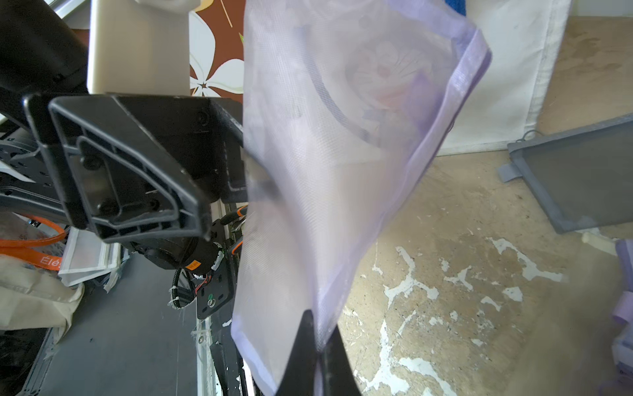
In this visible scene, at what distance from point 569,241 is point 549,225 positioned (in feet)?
0.067

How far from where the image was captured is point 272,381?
0.117 meters

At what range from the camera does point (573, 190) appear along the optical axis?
0.244m

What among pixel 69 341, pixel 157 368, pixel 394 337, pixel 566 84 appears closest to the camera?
pixel 394 337

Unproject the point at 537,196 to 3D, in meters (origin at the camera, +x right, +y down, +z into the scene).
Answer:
(0.257, 0.000, 0.255)

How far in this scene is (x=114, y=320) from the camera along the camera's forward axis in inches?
19.30

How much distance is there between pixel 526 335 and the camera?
20.4cm

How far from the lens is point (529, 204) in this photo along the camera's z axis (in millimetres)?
259

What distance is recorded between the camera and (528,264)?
23.0cm

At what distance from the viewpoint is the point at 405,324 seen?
0.251m

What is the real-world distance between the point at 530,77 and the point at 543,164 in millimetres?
99

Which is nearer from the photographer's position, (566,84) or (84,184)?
(84,184)

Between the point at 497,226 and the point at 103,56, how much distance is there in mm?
368

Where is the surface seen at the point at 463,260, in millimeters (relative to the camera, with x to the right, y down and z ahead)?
(173, 69, 259)

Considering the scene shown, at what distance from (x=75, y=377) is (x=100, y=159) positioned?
0.628m

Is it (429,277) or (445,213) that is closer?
(429,277)

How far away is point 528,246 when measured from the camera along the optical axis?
0.782 feet
